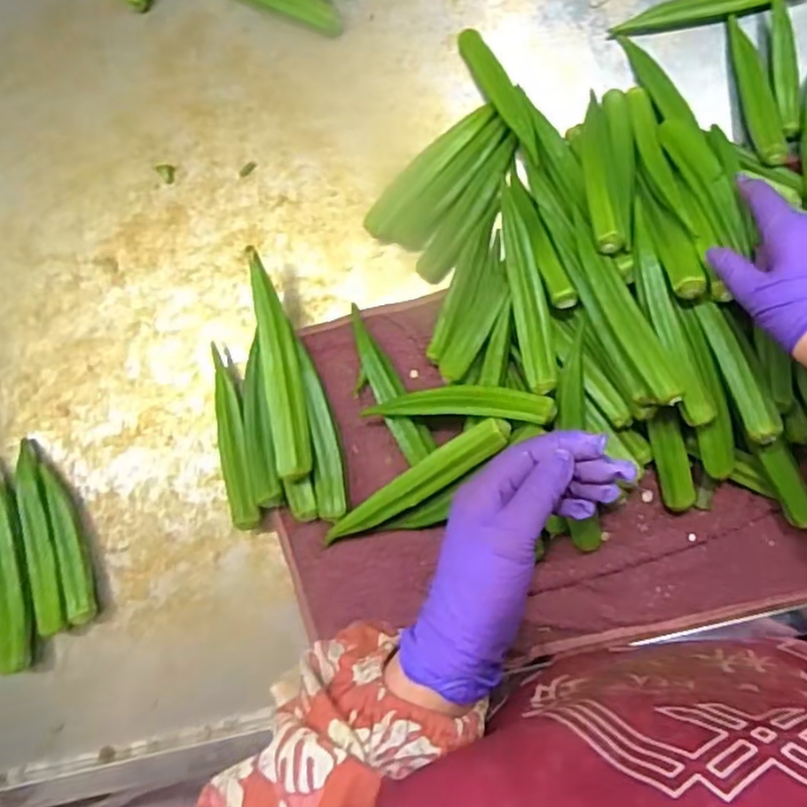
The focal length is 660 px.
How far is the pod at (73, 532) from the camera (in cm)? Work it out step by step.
Edges: (47, 459), (79, 628)
True size ≈ 13.0 cm
Size in the image = √((79 − 47)² + (628 − 459)²) = 172 px
Depth = focal length × true size / size in the image = 660 × 13.0 / 172 = 49.9 cm
